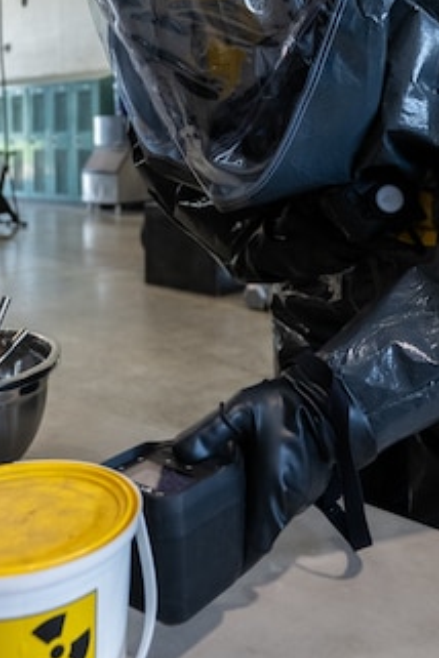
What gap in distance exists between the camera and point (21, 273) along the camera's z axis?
14.4 feet

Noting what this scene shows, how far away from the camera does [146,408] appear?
244 cm

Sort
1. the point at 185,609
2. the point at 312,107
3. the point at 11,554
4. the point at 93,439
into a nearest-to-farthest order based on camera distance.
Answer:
the point at 11,554 < the point at 185,609 < the point at 312,107 < the point at 93,439

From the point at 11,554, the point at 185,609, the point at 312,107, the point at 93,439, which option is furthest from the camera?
the point at 93,439

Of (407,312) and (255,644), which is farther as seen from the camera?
(407,312)

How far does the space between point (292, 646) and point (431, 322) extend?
1.02 feet

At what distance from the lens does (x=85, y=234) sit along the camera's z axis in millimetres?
5952

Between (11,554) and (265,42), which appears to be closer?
(11,554)

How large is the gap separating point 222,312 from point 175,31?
274 cm

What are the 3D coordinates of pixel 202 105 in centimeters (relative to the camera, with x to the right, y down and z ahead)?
(-2, -26, 86)

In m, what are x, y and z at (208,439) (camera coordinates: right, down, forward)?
(-0.01, 0.08, 0.63)

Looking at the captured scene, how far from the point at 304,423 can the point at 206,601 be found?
6.2 inches

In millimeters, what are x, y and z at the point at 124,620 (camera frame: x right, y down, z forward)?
(-54, 153, 466)

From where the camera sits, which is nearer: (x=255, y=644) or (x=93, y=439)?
(x=255, y=644)

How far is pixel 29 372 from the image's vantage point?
0.74 meters

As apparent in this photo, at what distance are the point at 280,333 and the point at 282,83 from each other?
0.52 meters

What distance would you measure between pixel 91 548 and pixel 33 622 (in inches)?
1.6

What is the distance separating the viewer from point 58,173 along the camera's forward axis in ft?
27.4

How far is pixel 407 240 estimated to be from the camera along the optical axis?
36.7 inches

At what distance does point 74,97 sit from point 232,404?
778 centimetres

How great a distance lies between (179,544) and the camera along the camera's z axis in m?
0.58

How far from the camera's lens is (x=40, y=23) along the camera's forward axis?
8235mm

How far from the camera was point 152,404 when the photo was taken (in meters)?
2.46
